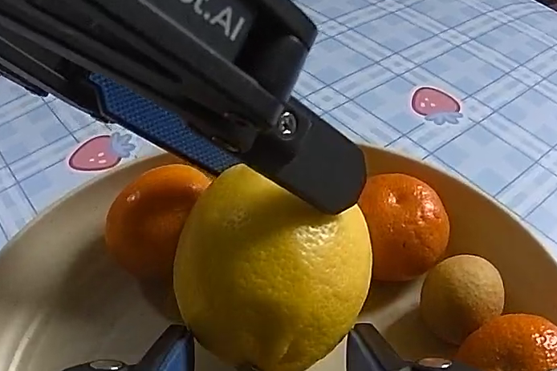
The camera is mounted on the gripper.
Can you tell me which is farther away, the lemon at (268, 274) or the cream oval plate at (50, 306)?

the cream oval plate

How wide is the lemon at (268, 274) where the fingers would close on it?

1.8 inches

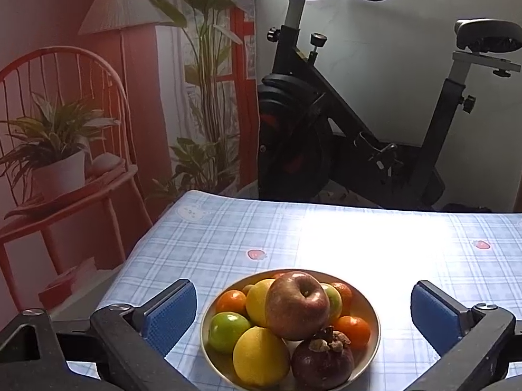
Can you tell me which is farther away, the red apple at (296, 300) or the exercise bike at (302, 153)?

the exercise bike

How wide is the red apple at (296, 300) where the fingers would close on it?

2.3 inches

